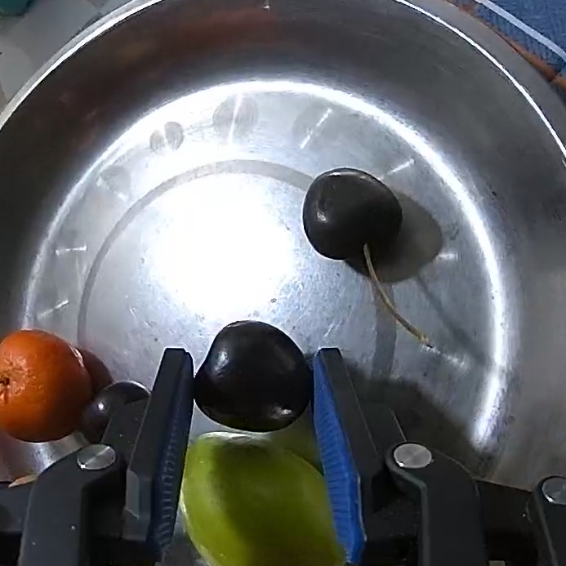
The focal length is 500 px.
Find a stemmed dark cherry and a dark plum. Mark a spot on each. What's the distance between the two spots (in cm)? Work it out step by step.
Stemmed dark cherry: pixel (351, 213), depth ≈ 12.7 cm
Dark plum: pixel (253, 385), depth ≈ 11.1 cm
Difference across the image ≈ 4.7 cm
Depth difference = 12.7 - 11.1 = 1.6 cm
Distance = √(difference across the image² + depth difference²) = √(4.7² + 1.6²) = 5.0 cm
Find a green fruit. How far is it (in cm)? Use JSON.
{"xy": [257, 523], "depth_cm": 10.3}
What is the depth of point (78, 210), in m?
0.192
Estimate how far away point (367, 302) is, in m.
0.141
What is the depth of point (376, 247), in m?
0.130
